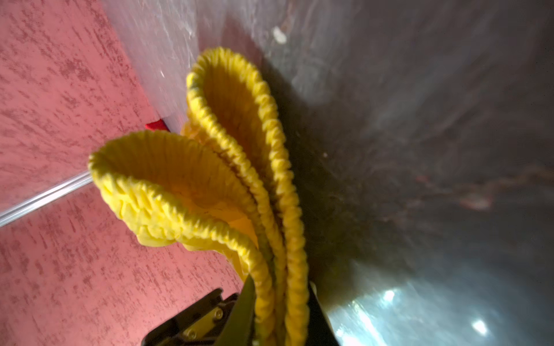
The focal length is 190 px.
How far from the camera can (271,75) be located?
73mm

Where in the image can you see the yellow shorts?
[179,167]

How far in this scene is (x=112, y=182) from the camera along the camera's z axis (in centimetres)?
7.2

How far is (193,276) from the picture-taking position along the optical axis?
0.790 m

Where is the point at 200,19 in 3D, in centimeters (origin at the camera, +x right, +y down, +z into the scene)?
(-3.5, -6.8, 9.4)

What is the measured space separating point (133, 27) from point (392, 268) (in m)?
0.331

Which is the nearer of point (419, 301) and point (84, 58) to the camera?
point (419, 301)

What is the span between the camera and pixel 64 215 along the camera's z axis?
734mm

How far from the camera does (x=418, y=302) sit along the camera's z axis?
0.230 ft

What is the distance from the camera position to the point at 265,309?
0.068 m

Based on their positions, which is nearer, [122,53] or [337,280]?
[337,280]

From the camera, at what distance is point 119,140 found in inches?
3.08

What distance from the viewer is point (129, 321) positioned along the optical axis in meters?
0.699

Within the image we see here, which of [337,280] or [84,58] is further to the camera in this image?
[84,58]

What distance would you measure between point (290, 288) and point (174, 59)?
0.182 m

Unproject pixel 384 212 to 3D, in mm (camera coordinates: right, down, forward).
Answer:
(35, 13, 62)

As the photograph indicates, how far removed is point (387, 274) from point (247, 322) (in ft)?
0.182

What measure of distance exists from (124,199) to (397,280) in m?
0.109
